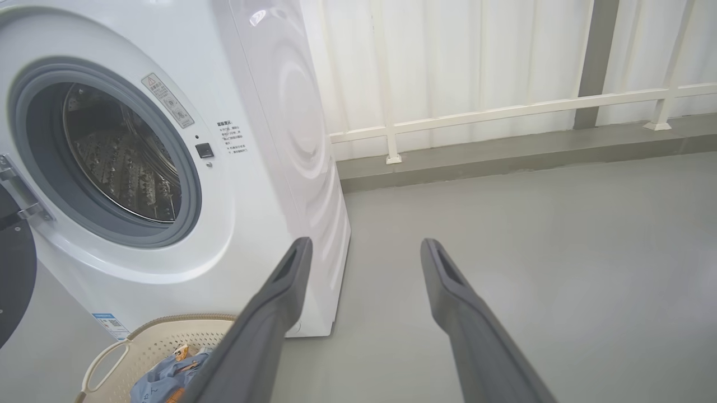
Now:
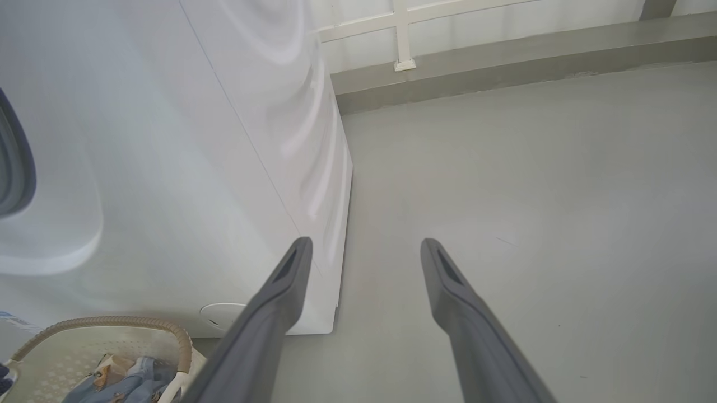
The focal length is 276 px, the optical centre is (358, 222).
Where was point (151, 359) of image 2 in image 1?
[210, 349]
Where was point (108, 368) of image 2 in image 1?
[186, 349]
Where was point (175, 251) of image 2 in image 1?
[254, 268]
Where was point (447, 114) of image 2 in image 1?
[422, 195]
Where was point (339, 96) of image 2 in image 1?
[343, 180]
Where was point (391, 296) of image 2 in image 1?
[370, 315]
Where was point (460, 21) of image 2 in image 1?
[434, 130]
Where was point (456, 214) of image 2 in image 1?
[419, 265]
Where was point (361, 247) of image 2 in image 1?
[353, 285]
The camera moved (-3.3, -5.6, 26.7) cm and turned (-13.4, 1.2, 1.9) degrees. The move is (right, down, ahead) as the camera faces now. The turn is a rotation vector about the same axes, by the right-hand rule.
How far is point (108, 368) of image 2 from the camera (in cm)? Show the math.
Same point in image 1: (186, 349)
Lens distortion: too large to triangulate
Depth by eye: about 36.5 cm
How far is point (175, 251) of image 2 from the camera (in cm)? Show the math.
Same point in image 1: (254, 268)
Lens distortion: small
With the camera's turn undone = (254, 268) rotated by (13.4, -1.2, -1.9) degrees = (249, 207)
Shift in x = 249 - 175 = 74 px
Pixels from centre = 249 - 358 = -109 px
Depth = (focal length * move right - pixels from centre * move ahead) / shift = (276 * (-3.3) - (-109) * 26.7) / 74 = (-910.8 - (-2910.3)) / 74 = 1999.5 / 74 = 27.0 cm
